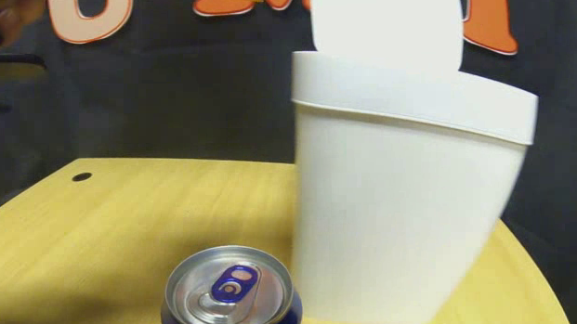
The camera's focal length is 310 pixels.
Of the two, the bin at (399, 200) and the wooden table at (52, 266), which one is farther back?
The wooden table
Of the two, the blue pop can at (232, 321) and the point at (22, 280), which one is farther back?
The point at (22, 280)
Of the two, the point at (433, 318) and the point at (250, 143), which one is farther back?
The point at (250, 143)
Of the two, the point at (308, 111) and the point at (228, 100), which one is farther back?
The point at (228, 100)
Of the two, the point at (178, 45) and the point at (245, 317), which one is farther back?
The point at (178, 45)
